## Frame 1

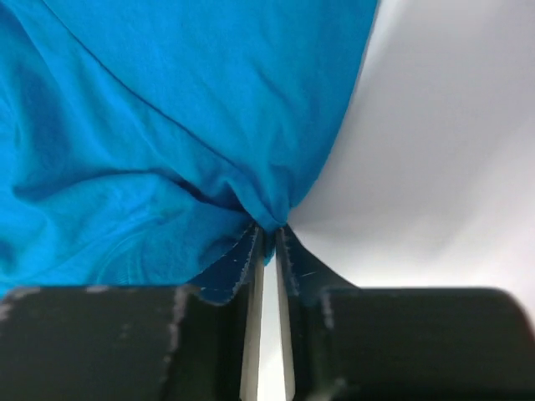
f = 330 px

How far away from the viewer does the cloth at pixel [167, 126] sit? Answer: 14.9 cm
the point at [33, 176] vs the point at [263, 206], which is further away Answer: The point at [33, 176]
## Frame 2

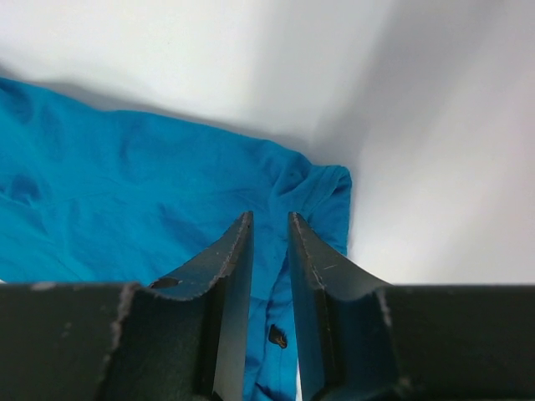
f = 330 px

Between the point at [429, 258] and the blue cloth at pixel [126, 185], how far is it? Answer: 19.4 cm
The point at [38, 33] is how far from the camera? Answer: 20.7 cm
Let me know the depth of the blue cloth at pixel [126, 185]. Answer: 21.4 cm
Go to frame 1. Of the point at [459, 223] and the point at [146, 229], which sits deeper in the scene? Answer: The point at [146, 229]
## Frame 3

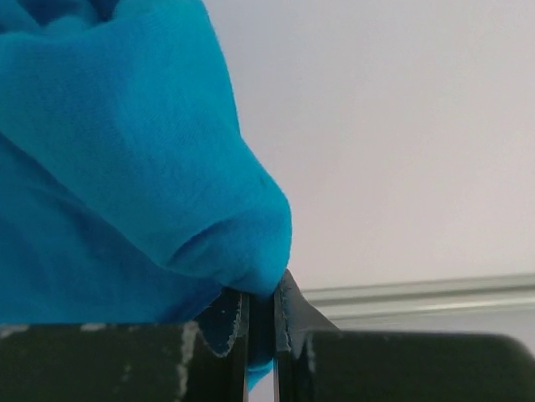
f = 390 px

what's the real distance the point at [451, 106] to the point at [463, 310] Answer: 24.0 cm
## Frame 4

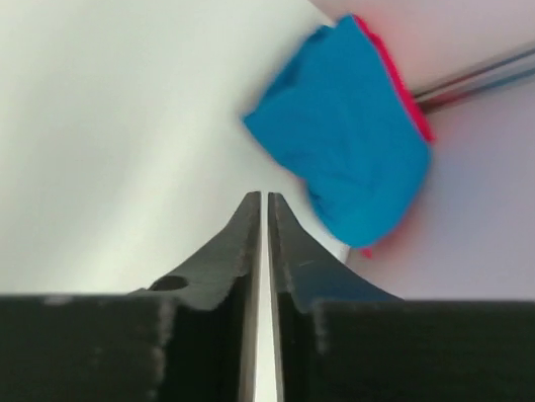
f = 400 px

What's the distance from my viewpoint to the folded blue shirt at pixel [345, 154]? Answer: 46.3 cm
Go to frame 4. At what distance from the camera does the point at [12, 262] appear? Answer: 32.6 cm
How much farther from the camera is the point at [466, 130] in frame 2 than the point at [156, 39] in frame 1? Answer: 2.8 cm
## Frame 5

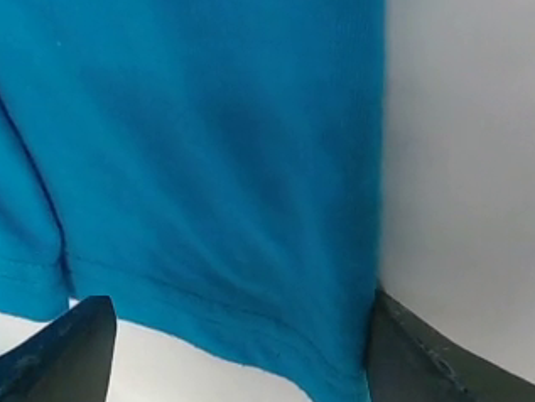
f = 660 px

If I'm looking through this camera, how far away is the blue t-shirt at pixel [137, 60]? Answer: 12.8 cm
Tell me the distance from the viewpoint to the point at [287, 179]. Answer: 13.0 cm
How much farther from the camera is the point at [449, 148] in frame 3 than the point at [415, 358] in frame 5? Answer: 23.0 cm
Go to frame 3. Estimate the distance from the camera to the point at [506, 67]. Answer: 29.8 cm
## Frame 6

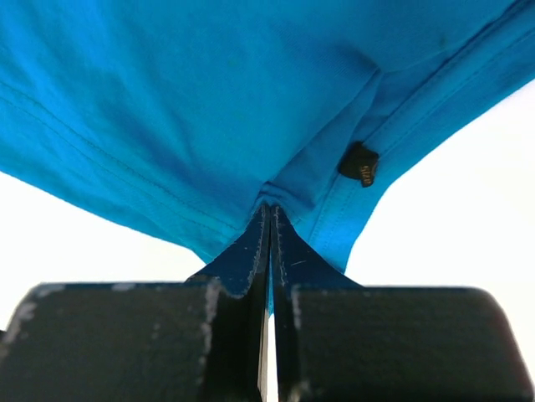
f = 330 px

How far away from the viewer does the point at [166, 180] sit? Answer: 14.8 cm
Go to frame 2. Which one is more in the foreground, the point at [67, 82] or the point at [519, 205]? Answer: The point at [519, 205]
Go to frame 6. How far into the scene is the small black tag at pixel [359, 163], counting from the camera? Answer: 12.8 cm
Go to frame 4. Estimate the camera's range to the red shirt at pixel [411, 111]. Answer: 50.2 cm
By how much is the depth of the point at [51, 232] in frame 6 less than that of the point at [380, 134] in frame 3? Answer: 12.9 cm
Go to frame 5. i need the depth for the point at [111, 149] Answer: 14.9 cm
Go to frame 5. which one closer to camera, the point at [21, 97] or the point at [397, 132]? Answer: The point at [397, 132]
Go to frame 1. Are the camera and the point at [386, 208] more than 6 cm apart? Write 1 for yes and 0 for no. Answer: 1
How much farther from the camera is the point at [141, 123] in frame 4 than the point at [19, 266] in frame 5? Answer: 21.4 cm
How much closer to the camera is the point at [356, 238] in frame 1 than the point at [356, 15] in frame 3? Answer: 12.9 cm
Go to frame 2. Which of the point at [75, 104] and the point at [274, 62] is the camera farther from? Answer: The point at [75, 104]
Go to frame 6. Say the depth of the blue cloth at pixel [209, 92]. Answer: 12.1 cm
